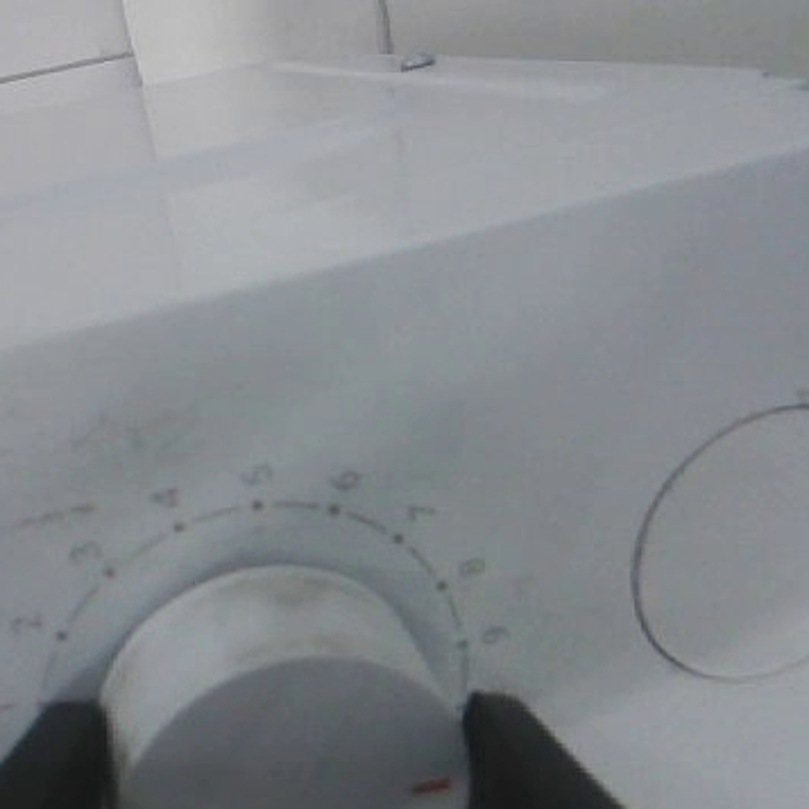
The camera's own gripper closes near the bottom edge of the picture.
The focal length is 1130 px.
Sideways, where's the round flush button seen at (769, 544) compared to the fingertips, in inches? right: 2.3in
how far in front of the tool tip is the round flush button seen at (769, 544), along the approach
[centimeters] 2.0cm
